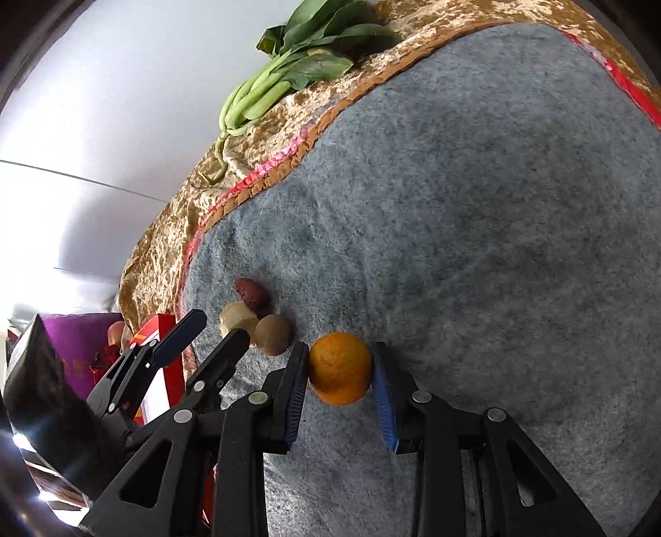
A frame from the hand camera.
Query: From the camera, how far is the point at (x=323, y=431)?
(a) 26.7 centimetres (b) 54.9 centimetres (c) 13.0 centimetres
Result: (c) 13.0 centimetres
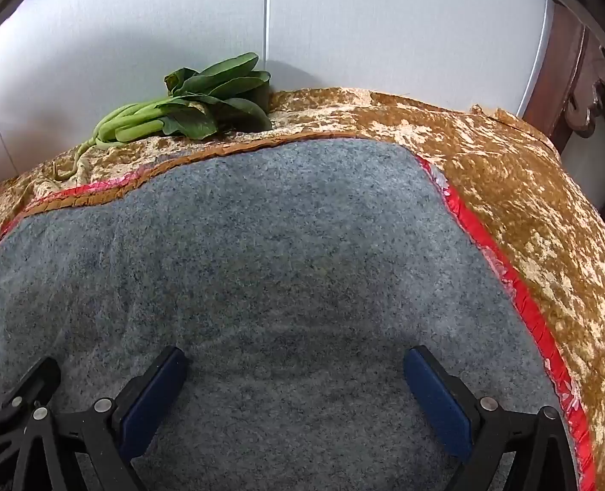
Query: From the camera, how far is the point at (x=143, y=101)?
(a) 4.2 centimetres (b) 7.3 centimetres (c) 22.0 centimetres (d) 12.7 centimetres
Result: (c) 22.0 centimetres
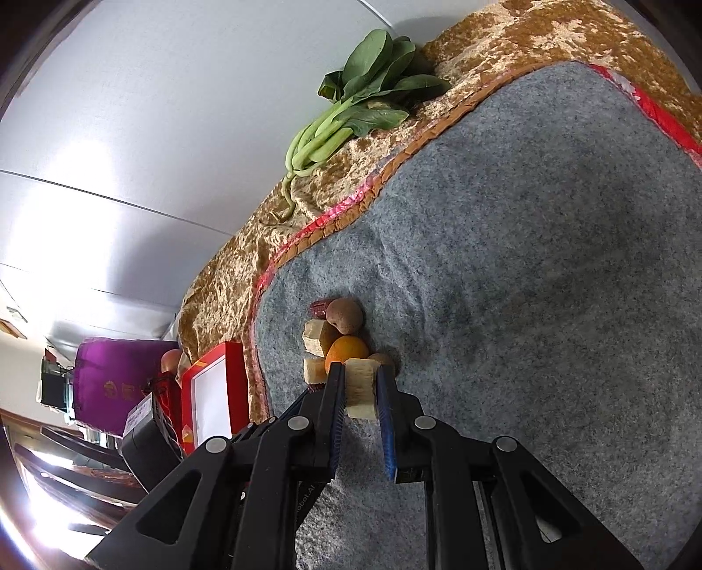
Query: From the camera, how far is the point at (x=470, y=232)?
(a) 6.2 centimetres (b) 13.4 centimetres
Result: (b) 13.4 centimetres
